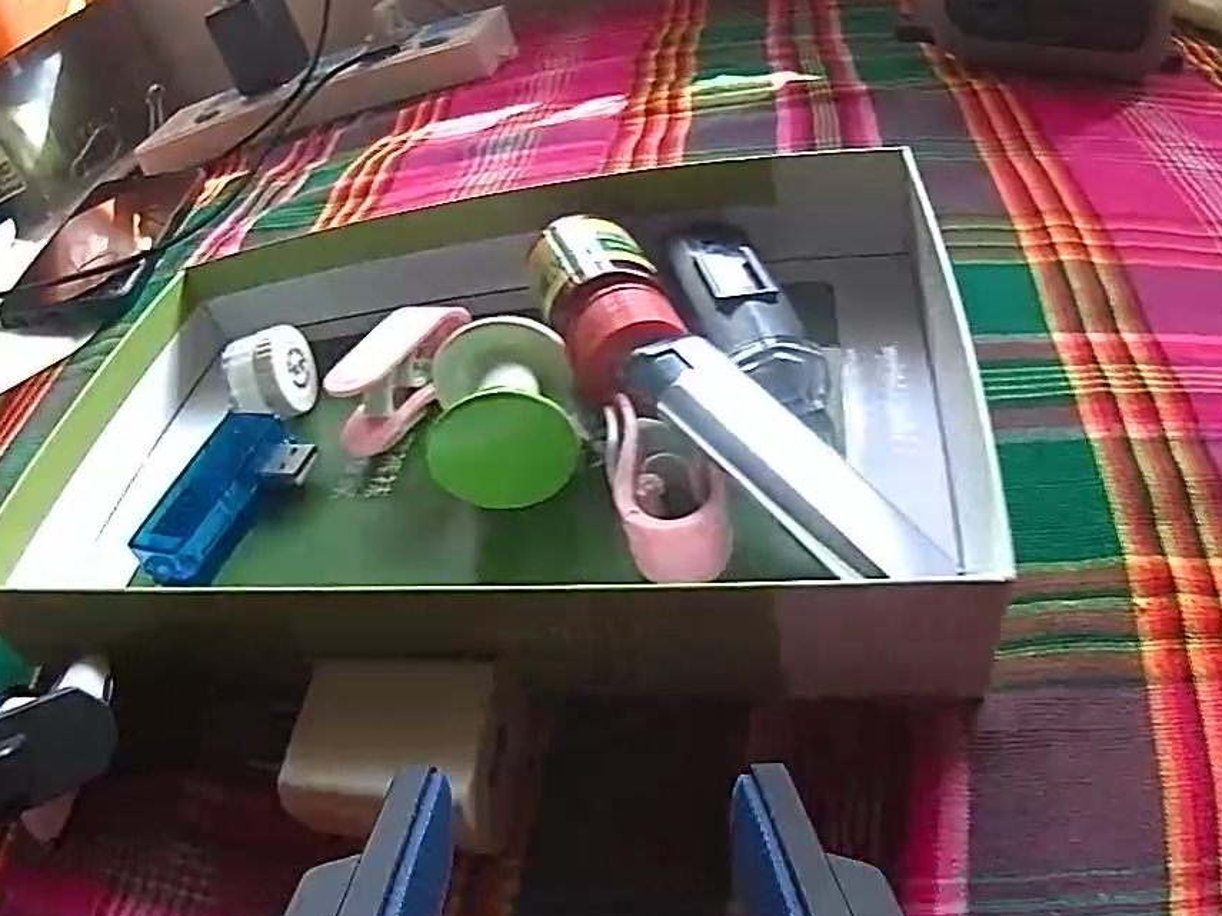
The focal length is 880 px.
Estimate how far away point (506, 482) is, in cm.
19.3
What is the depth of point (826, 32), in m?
0.377
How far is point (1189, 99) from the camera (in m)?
0.272
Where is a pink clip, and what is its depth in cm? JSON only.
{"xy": [393, 355], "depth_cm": 21.3}
